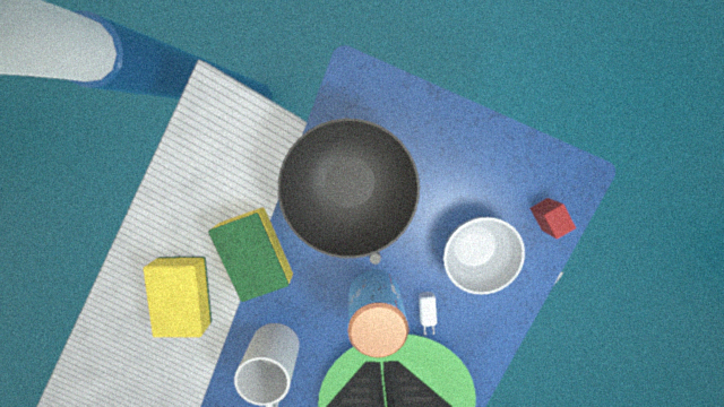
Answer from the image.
(1) Depth check: is the can located at column 377, row 314 in front of the surface at column 204, row 383 from the camera's point of view? (Y/N)
Solution: Y
(2) Estimate how far from the lens the bowl located at column 348, row 188 is. [centimeters]
Solution: 51.4 cm
(3) Range to the charger located at column 428, row 309? [centimeters]
Solution: 53.5 cm
(4) how far between the cap located at column 375, row 258 and the sponge located at column 251, row 254
[centimeters]
Solution: 16.8 cm
(5) Find the distance between the cap located at column 375, row 258 and the camera. [centimeters]
Solution: 52.1 cm
(6) For the mug located at column 264, row 373 and the surface at column 643, row 296, whose distance to the camera is larger?
Solution: the surface at column 643, row 296
(7) The sponge located at column 251, row 254 is how far from the camera? [centimeters]
Solution: 49.5 cm
